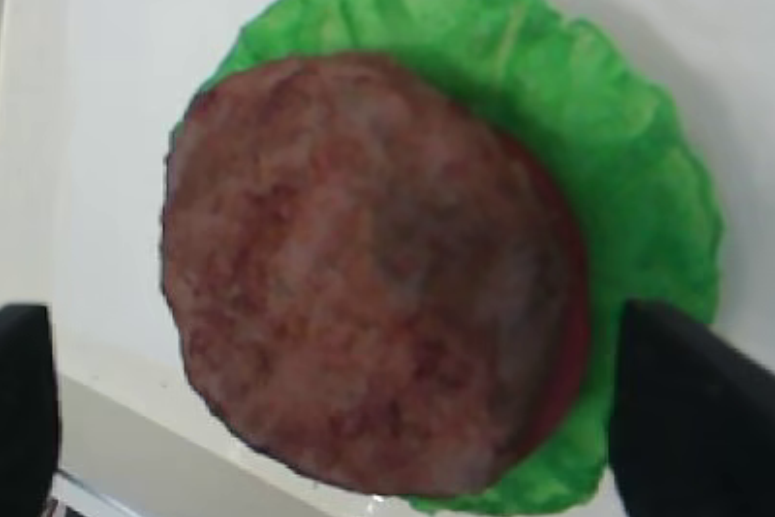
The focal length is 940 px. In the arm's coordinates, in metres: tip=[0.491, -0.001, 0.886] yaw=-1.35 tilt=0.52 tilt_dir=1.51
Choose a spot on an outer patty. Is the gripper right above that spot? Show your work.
Outer patty: pixel (367, 268)
Spot straight below the gripper: (456, 265)
Offset right in the picture ≈ -0.015 m
Offset up in the picture ≈ -0.002 m
Picture right, in the arm's axes = (cos(yaw), sin(yaw)) = (cos(-1.35), sin(-1.35)) = (0.219, -0.976)
Picture up, in the arm's axes = (-sin(yaw), cos(yaw)) = (0.976, 0.219)
Move = offset right × picture right + offset up × picture up = -0.015 × (0.219, -0.976) + (-0.002) × (0.976, 0.219) = (-0.005, 0.014) m
New position = tip + move = (0.491, -0.001) + (-0.005, 0.014) = (0.486, 0.013) m
Length of the move = √((-0.005)² + 0.014²) = 0.015 m
Lined up (within 0.02 m)? 0.015 < 0.02, so yes
